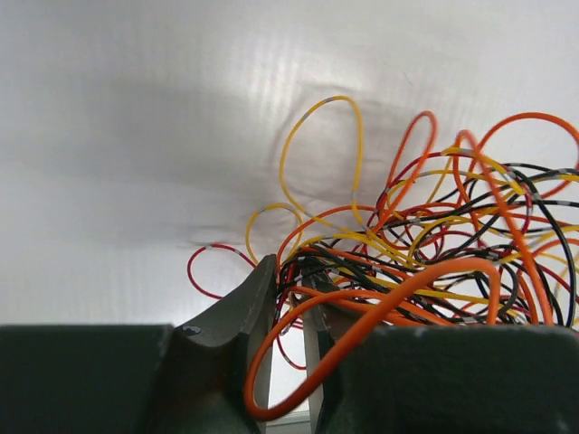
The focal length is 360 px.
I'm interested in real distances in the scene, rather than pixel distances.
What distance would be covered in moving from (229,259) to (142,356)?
140 millimetres

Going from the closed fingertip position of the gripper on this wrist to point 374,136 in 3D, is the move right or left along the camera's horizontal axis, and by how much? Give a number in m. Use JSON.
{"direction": "right", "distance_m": 0.040}

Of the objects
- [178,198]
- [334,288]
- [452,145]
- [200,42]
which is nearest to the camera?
[334,288]

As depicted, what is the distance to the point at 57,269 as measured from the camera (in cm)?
15.1

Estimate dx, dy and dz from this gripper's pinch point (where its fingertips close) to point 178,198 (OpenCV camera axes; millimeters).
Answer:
(-47, -28, 3)

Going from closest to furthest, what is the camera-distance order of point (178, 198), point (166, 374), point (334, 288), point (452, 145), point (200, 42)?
point (166, 374), point (334, 288), point (200, 42), point (178, 198), point (452, 145)

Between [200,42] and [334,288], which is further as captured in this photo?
[200,42]

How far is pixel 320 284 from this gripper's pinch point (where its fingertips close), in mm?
42

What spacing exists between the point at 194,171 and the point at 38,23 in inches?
2.75

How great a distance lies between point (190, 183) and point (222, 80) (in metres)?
0.044

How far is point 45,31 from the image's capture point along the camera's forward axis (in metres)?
0.117

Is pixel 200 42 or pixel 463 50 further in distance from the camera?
pixel 463 50

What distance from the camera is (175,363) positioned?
0.036 meters

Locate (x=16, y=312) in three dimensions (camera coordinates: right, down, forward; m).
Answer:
(-0.121, 0.040, 0.155)

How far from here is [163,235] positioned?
0.157 meters

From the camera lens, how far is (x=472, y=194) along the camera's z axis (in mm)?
190

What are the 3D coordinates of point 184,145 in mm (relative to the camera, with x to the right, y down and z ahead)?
(-44, -31, 144)

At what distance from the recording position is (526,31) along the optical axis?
162 millimetres

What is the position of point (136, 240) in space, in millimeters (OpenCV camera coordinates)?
(-68, 8, 155)

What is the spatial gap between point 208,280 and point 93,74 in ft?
0.324

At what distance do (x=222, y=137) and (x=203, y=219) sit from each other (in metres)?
0.037

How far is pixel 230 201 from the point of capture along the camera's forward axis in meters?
0.159

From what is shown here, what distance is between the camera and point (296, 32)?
0.449 ft

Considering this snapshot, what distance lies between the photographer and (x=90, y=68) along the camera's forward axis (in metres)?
0.124

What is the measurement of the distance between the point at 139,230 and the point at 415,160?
13.2 cm

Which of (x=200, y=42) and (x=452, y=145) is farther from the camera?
(x=452, y=145)

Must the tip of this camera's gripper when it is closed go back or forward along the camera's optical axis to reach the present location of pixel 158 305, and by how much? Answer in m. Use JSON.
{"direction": "forward", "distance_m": 0.022}
